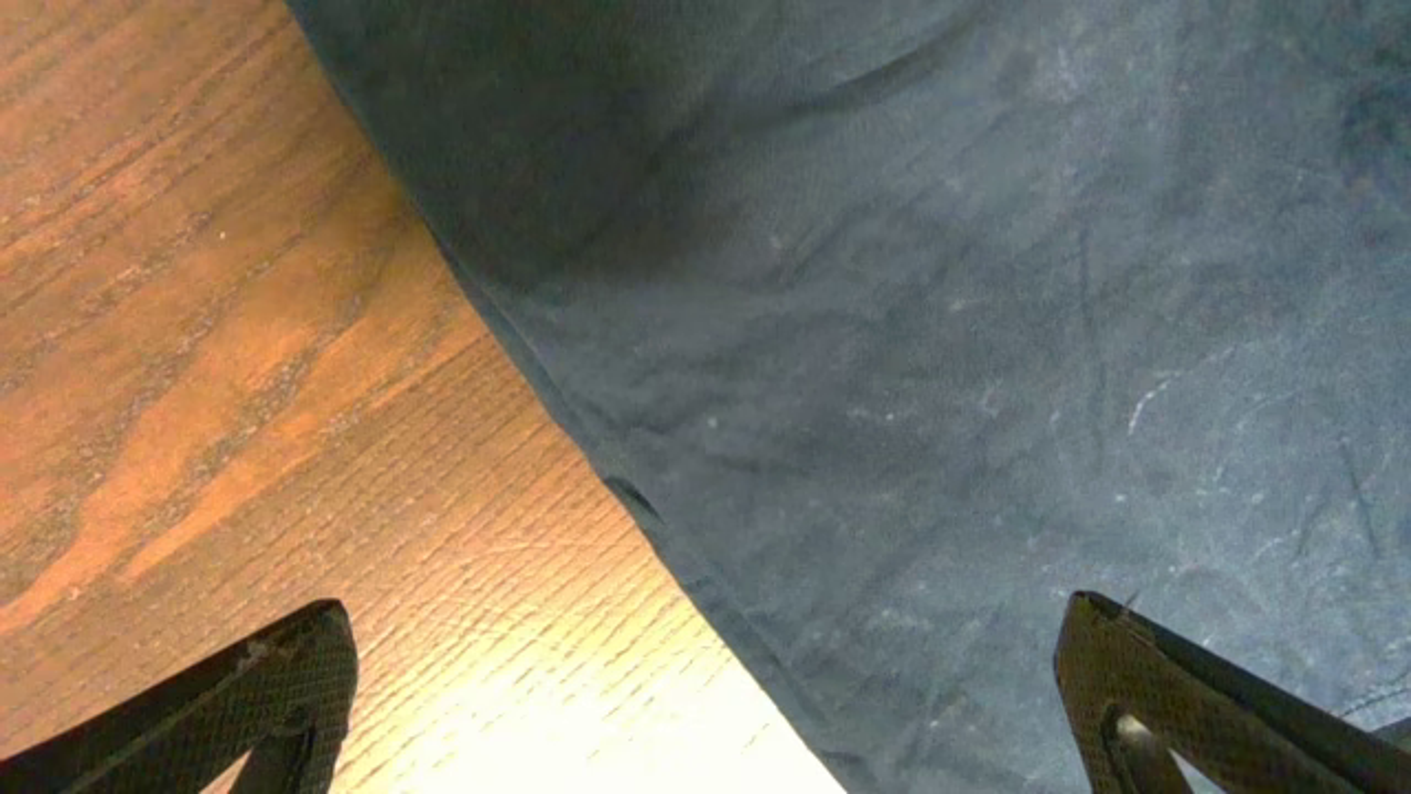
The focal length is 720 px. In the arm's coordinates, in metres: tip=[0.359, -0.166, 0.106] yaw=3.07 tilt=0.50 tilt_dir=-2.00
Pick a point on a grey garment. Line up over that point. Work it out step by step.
Grey garment: at (933, 272)
Spot straight below the gripper: (626, 531)
Gap right in the image ≈ 0.088 m
Gap up in the image ≈ 0.076 m
Image right, in the arm's axes = (cos(yaw), sin(yaw)) = (cos(3.07), sin(3.07)) = (-0.997, 0.072)
Image up, in the arm's axes = (-sin(yaw), cos(yaw)) = (-0.072, -0.997)
Move = gap right × image right + gap up × image up = 0.088 × (-0.997, 0.072) + 0.076 × (-0.072, -0.997) = (-0.093, -0.069) m
Goal = tip + move = (0.359, -0.166) + (-0.093, -0.069) = (0.266, -0.235) m
Length of the move = √((-0.093)² + (-0.069)²) = 0.116 m
Lined up to begin with (within 0.02 m)? 0.116 ≥ 0.02, so no
